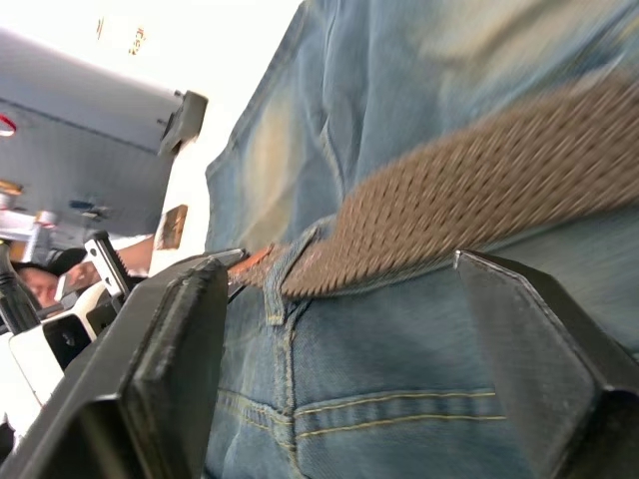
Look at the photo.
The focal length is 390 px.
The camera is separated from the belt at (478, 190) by 4.4 inches.
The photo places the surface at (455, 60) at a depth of 5.9 inches.
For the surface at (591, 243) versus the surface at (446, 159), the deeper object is the surface at (446, 159).
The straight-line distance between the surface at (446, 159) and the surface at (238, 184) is 11.7 inches.
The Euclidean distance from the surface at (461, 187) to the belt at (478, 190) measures 0.2 inches.
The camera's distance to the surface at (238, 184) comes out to 15.5 inches.
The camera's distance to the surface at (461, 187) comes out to 4.6 inches.
